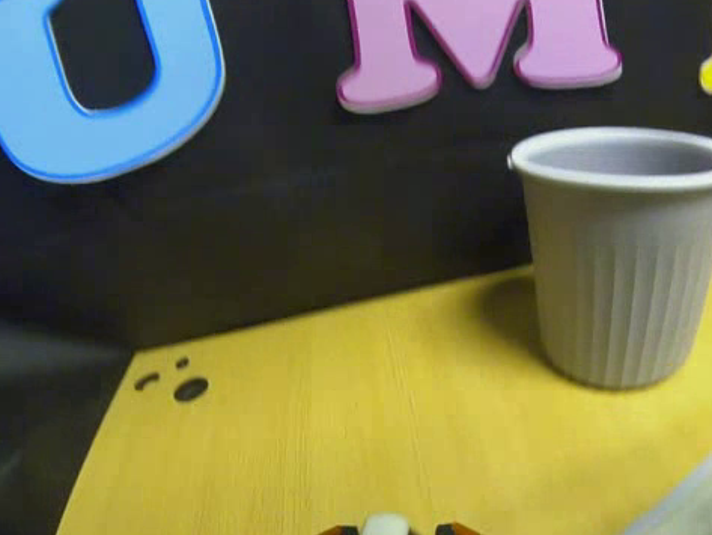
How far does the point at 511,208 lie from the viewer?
0.60 meters

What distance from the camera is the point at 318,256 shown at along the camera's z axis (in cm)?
60.6

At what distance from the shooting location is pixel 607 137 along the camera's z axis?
1.480ft

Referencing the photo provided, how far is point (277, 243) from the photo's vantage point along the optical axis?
591 millimetres

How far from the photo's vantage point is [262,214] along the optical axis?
1.868ft

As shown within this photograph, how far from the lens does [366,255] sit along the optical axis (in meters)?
0.61

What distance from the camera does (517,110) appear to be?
1.708ft
